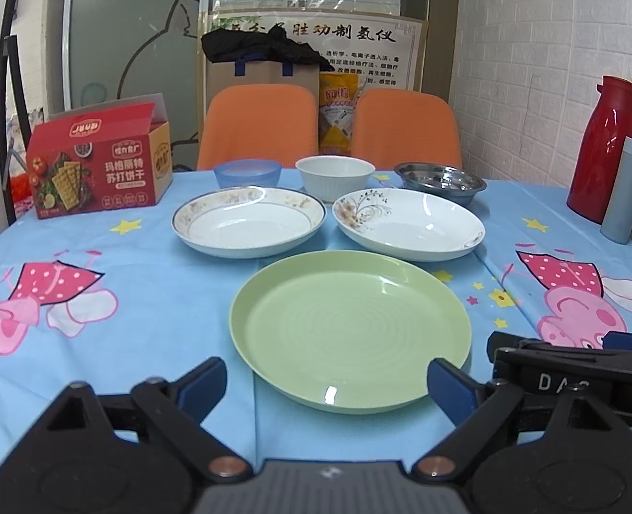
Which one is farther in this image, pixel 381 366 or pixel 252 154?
pixel 252 154

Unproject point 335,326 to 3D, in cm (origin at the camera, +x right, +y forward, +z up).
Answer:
(1.5, 27.8, -5.5)

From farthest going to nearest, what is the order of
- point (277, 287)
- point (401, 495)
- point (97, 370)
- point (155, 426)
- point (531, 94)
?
point (531, 94) > point (277, 287) > point (97, 370) > point (155, 426) > point (401, 495)

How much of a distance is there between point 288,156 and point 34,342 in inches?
35.20

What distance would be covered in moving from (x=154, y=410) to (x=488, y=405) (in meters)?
0.085

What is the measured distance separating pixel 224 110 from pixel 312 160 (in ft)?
2.008

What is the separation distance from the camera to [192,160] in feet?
5.173

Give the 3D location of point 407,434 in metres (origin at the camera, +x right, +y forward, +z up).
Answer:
(0.054, 0.189, -0.106)

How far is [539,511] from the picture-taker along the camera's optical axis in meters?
0.038

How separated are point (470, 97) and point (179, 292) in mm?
1365

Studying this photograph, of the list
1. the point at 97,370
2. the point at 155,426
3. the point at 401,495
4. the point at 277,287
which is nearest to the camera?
the point at 401,495

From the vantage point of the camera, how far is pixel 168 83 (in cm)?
138.1

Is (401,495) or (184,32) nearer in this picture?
(401,495)

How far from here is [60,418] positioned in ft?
0.219

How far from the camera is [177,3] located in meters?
1.193

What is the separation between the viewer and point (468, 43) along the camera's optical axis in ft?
3.872

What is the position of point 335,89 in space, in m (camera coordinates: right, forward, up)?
(0.073, 1.351, 0.691)

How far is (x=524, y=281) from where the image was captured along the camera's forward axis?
341mm

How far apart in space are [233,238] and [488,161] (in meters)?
1.078

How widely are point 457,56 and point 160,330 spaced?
1573 mm

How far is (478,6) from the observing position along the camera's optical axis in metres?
1.044

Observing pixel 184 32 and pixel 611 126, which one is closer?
pixel 611 126

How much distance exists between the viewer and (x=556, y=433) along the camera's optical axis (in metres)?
0.057
